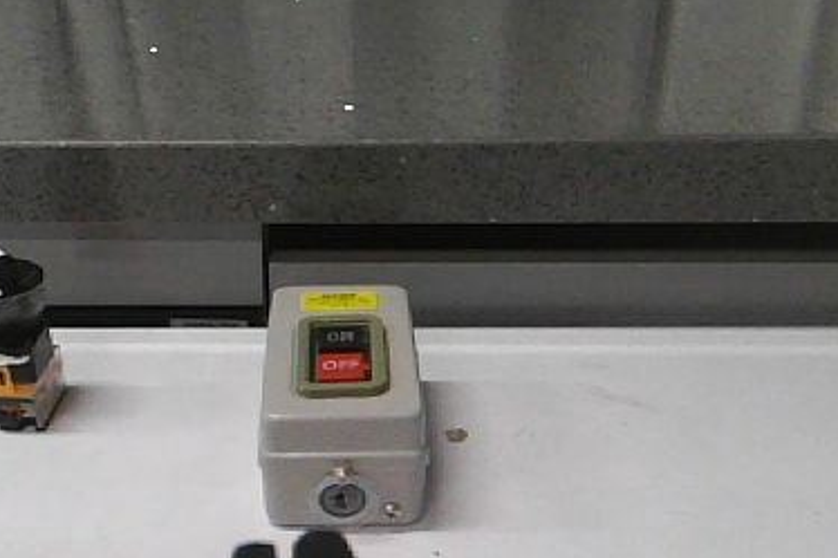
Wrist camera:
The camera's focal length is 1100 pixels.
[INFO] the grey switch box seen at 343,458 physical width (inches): 2
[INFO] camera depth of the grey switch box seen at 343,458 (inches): 15
